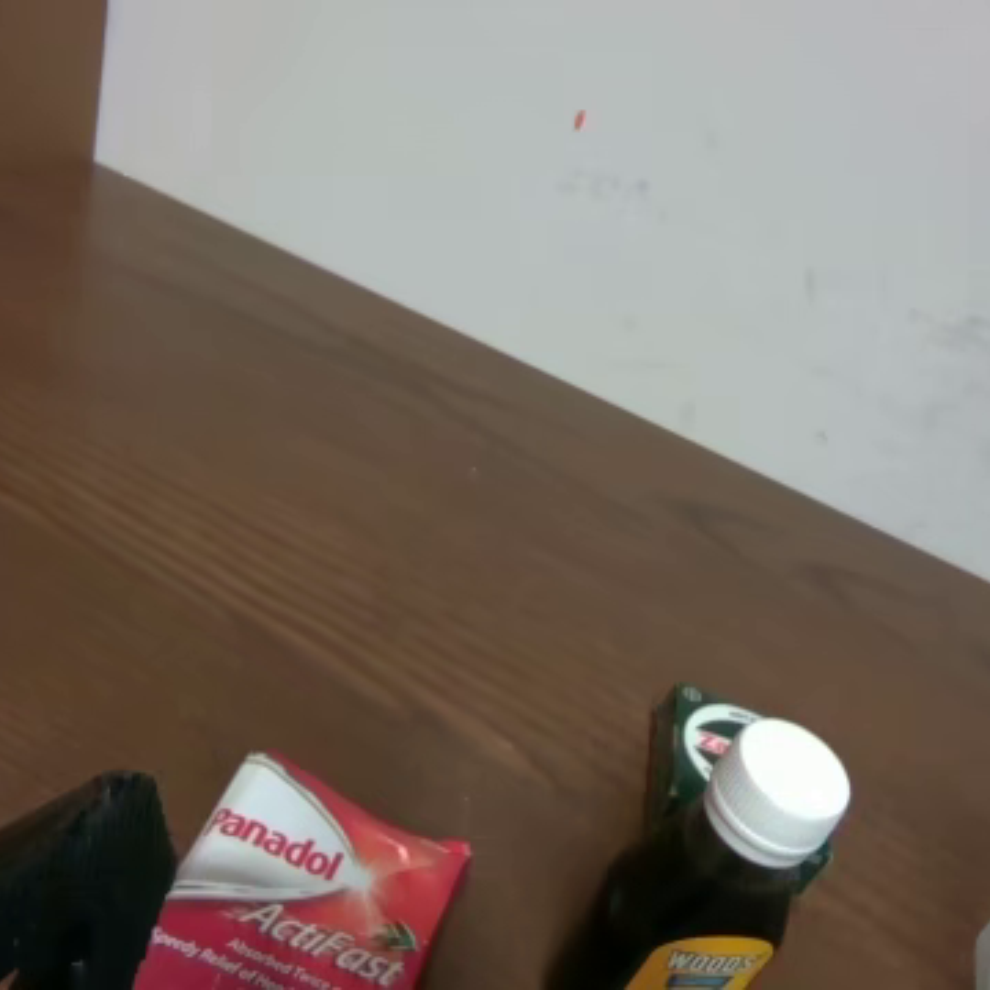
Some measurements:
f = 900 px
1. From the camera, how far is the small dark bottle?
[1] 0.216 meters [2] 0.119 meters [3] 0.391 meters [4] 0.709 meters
[1]
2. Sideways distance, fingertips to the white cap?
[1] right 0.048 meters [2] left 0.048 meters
[1]
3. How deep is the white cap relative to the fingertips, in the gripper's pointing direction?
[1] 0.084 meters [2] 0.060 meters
[1]
